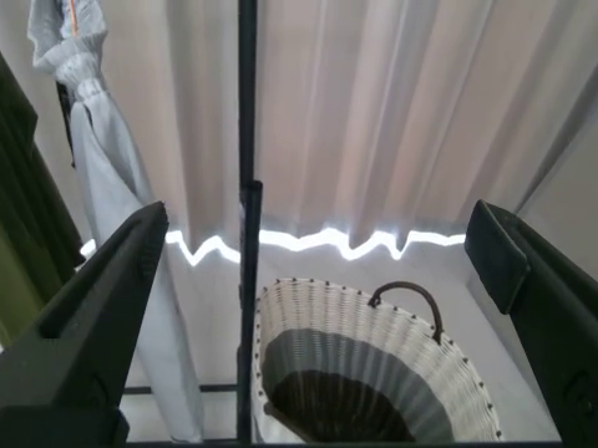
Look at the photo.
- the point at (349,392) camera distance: 39 in
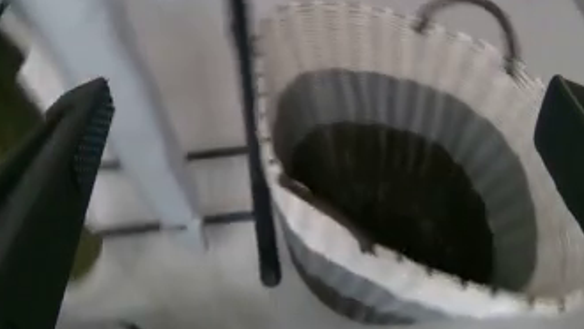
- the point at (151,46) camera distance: 52 in
